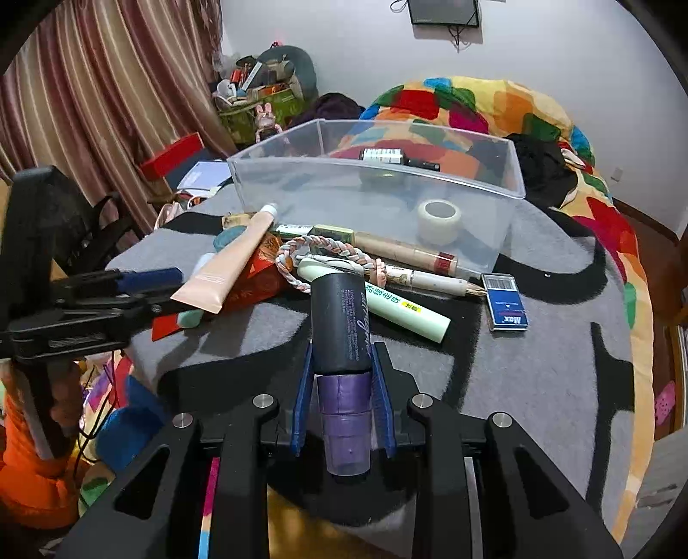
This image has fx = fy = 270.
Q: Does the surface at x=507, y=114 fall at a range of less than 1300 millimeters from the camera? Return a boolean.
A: True
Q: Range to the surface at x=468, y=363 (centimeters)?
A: 13.5 centimeters
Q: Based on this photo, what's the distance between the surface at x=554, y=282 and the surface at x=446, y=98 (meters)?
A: 0.774 meters
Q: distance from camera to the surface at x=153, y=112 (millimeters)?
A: 1137 millimeters
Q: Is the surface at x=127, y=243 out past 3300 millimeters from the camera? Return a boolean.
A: False
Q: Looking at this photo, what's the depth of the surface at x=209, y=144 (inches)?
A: 61.2 inches
